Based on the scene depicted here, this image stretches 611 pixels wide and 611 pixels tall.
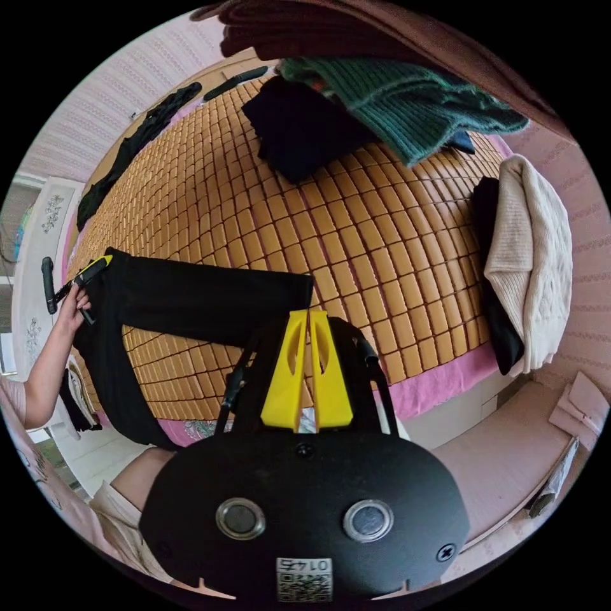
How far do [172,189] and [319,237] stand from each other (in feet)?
1.089

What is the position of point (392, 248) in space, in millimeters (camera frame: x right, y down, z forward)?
(107, -77, 196)

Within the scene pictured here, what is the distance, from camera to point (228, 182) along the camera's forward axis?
0.756 feet

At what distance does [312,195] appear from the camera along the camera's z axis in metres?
0.210

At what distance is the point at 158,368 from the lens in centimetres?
26.2

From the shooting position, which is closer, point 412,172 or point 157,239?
point 412,172

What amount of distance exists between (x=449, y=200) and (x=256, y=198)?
283mm

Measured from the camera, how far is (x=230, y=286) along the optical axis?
224 millimetres

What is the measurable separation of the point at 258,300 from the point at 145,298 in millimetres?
232

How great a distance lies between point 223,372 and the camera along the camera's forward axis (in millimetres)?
235

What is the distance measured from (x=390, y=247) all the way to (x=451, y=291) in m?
0.101

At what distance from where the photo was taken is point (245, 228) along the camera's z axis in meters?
0.225

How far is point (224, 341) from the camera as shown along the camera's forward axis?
0.231 metres

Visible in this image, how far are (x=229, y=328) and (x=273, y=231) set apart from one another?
0.467ft

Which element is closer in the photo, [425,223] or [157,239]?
[425,223]

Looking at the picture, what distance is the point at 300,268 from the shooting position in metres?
0.215

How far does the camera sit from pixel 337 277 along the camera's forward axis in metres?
0.209

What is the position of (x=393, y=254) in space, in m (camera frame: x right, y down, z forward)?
(0.108, -0.070, 0.196)

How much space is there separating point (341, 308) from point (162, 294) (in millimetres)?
286

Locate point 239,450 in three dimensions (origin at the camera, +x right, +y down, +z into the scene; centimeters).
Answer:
(-2.0, 4.2, 4.2)
